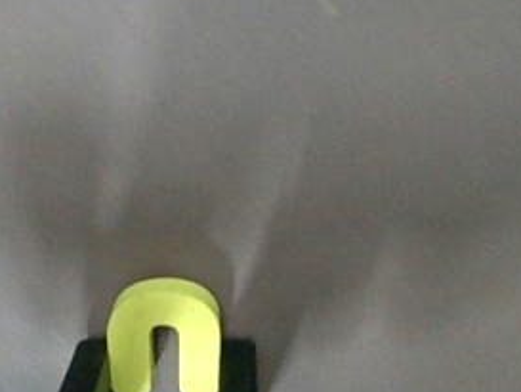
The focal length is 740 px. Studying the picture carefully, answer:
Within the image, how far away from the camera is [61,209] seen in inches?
6.13

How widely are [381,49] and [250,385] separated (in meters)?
0.07

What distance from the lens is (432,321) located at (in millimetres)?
164

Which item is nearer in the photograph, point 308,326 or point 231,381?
point 231,381

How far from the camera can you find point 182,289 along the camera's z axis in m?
0.15

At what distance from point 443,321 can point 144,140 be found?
0.07 metres

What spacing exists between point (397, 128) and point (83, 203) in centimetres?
6.7

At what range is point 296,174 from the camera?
155mm

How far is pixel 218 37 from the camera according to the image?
5.81 inches

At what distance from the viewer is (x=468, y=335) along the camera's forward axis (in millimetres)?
165

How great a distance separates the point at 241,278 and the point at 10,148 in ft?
0.18

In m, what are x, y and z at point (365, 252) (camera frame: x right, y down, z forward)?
(0.022, 0.012, 0.160)

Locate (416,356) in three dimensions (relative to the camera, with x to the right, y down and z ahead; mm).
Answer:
(33, 34, 166)

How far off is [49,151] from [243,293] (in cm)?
5.1

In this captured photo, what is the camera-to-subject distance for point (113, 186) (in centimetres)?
15.5

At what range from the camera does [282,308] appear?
162 millimetres

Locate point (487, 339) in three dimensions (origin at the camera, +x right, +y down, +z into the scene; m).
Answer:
(0.048, 0.030, 0.166)

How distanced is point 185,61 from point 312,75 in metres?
0.03

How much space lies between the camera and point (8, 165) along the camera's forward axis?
0.502ft
